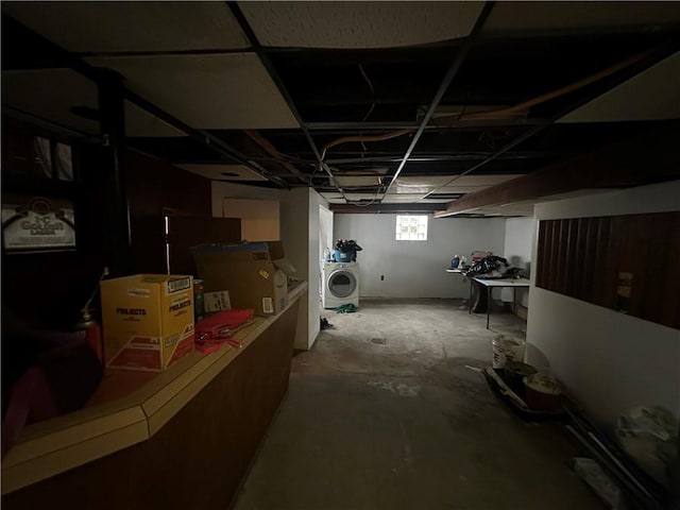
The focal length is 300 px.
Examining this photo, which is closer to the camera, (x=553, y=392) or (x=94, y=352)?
(x=94, y=352)

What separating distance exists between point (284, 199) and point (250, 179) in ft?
2.37

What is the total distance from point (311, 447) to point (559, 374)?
7.42 ft

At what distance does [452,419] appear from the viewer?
7.93ft

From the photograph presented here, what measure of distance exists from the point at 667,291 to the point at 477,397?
1615 millimetres

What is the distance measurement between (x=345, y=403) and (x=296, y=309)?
3.07 ft

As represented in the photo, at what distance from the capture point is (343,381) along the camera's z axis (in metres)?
3.00

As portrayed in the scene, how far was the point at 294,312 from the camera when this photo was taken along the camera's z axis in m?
2.48

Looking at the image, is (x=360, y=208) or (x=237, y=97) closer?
(x=237, y=97)

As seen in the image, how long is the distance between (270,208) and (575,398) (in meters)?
3.33

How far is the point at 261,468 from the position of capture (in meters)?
1.90

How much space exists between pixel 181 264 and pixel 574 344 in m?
3.34

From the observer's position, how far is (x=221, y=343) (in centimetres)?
126

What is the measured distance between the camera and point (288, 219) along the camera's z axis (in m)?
3.69

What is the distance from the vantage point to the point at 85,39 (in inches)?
33.6

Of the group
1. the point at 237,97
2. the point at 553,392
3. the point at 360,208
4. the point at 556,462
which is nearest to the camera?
the point at 237,97

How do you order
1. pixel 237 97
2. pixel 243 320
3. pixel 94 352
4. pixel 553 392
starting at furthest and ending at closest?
pixel 553 392, pixel 243 320, pixel 237 97, pixel 94 352

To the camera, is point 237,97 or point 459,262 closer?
point 237,97

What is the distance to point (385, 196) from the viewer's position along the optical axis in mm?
4242

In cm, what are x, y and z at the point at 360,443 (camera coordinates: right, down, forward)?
(15, 134, 213)

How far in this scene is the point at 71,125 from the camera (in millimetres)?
1469

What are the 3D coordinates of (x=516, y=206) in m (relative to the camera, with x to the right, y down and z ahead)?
(2.12, -0.58, 3.58)

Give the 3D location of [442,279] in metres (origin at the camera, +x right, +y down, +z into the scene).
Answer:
(2.35, 0.57, 6.85)
